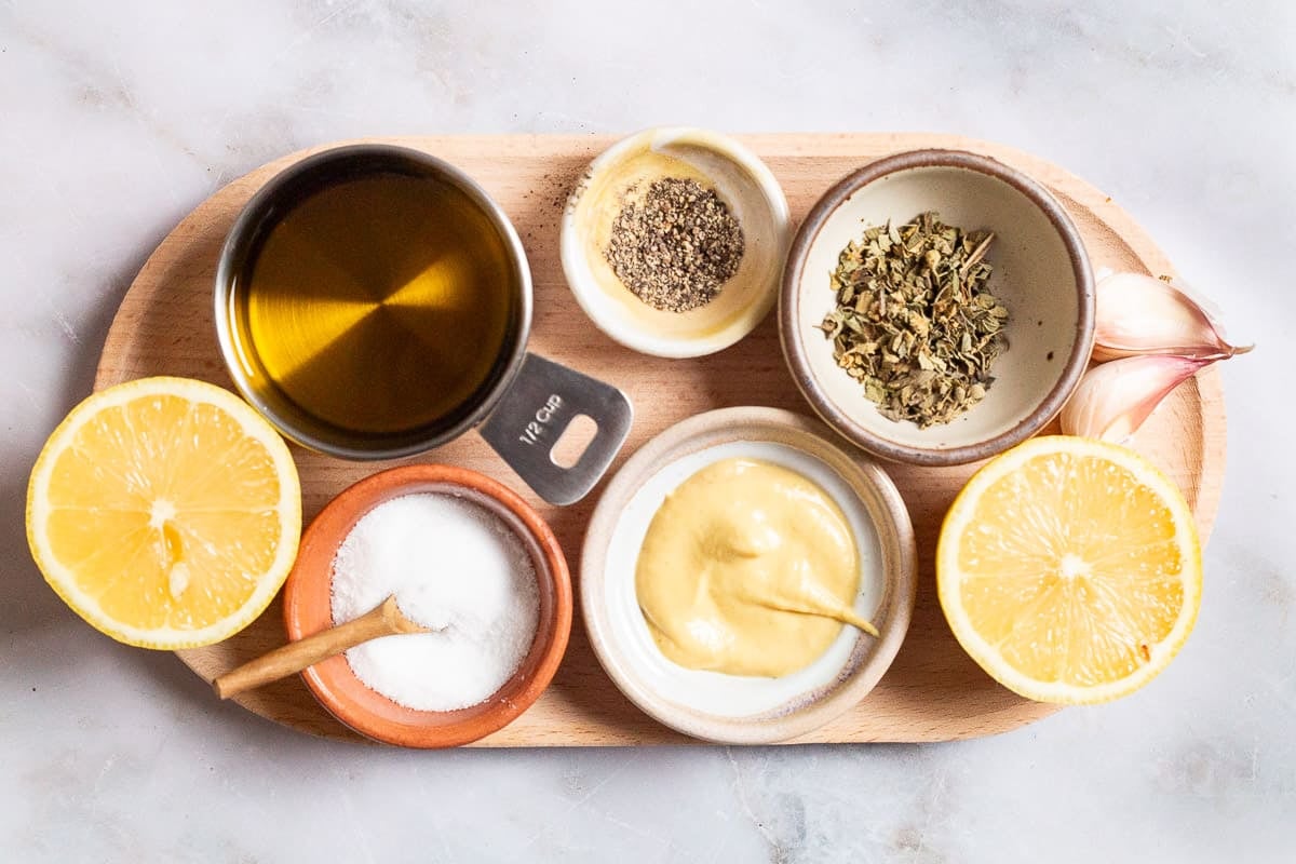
The wooden scoop at pixel (315, 649) sits 31.7 centimeters from the camera.
The estimate for the length of the metal measuring cup at pixel (495, 404) is 10.2 centimeters.
Measured across, the metal measuring cup at pixel (495, 404) comes to 6.4 centimeters.
To grasp the lemon half at pixel (164, 512), the gripper must open about 6.3 centimeters.
